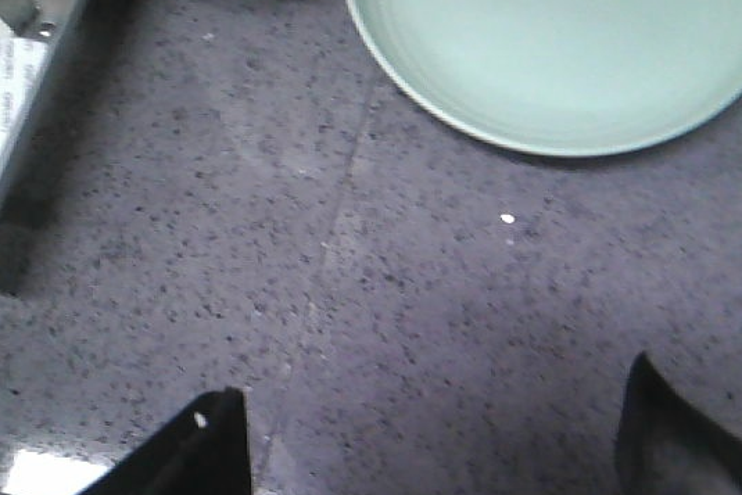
[INFO] the plate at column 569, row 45 offset left or right of the jaws: Right 6.6 cm
[INFO] end effector to the plate axial: 23.1 cm
